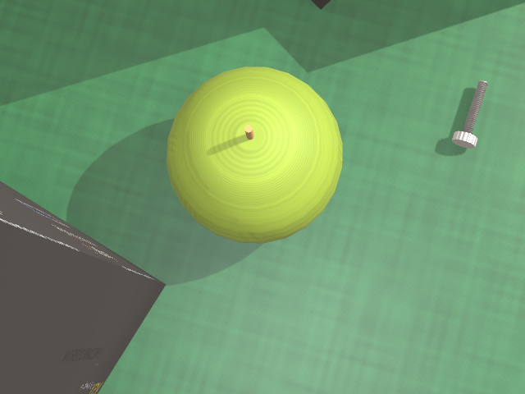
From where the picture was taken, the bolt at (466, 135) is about 0.325 metres away.
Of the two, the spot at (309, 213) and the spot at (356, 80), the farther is the spot at (356, 80).
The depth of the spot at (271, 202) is 0.279 metres.
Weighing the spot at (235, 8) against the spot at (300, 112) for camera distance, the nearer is the spot at (300, 112).
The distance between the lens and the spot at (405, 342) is 0.322 metres.
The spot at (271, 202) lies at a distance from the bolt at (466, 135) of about 0.094 metres.
